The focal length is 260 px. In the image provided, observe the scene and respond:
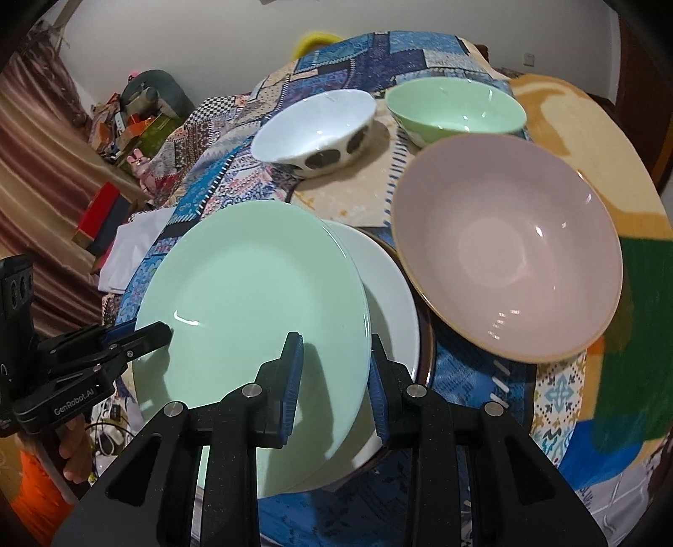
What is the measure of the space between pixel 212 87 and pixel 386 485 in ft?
6.227

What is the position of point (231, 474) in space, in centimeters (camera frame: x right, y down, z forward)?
(-2.2, 4.4, 4.4)

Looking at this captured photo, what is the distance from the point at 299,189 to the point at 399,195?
0.420 ft

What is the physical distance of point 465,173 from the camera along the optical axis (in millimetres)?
156

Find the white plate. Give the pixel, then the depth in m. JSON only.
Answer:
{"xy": [387, 294], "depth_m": 0.147}

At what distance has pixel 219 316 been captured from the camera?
0.521 ft

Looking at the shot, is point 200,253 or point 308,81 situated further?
point 308,81

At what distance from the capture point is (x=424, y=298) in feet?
0.366

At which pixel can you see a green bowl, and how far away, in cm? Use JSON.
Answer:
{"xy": [454, 110], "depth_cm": 22.9}

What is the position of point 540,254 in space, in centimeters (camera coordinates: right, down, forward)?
(15.1, -1.8, 13.9)

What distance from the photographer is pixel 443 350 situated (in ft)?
0.458

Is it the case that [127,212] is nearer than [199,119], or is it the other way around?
[199,119]

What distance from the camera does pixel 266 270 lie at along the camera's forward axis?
152mm

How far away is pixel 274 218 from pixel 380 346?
0.094 m

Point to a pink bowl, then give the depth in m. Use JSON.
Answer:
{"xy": [509, 248], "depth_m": 0.153}

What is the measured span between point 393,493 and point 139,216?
3.094 feet

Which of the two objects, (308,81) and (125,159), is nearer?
(308,81)

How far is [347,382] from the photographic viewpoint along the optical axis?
10.0cm

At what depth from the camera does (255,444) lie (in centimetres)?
6.2

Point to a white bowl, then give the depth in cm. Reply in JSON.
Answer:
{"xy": [316, 126], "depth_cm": 28.2}

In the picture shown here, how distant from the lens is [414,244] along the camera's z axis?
14.0 centimetres
